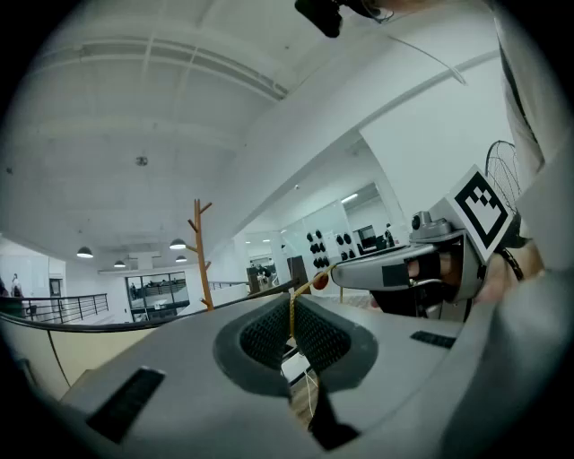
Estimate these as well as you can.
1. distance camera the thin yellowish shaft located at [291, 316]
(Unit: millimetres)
99
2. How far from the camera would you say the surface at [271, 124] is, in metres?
1.845
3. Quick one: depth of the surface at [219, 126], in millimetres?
1916
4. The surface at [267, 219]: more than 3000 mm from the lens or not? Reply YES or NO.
YES.
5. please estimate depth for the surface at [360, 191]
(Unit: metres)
2.919
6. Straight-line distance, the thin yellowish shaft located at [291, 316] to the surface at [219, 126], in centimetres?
288.3
